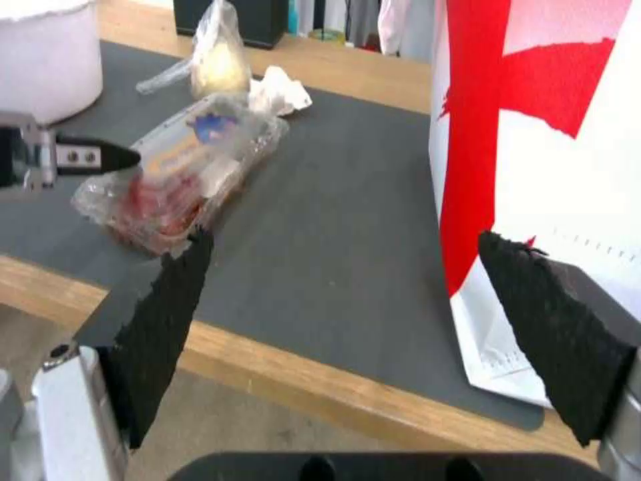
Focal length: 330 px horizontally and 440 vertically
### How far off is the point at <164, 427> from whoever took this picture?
966 mm

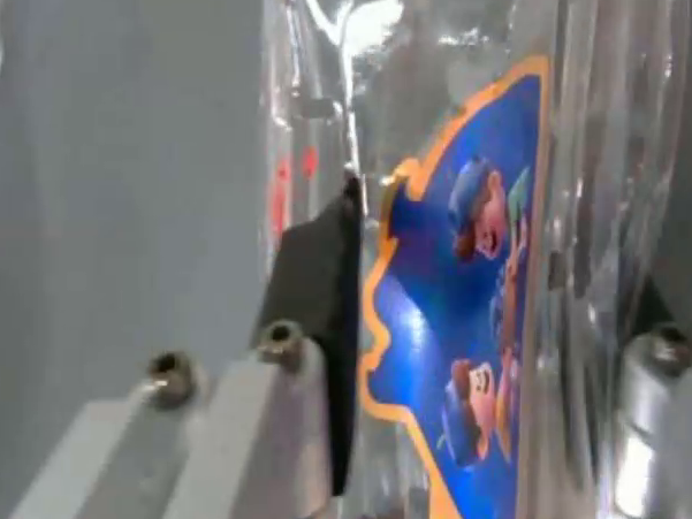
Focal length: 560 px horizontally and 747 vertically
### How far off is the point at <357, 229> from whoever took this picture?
117 mm

